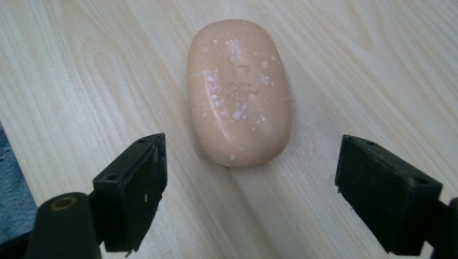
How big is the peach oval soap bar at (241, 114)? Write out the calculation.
Real span ≈ 9.0 cm
Edge pixels: (229, 19), (249, 167)
Span in the image = sqrt((249 - 229)^2 + (167 - 19)^2) = 149 px
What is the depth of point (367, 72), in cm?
16.3
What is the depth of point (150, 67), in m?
0.160
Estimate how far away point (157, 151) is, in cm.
8.4
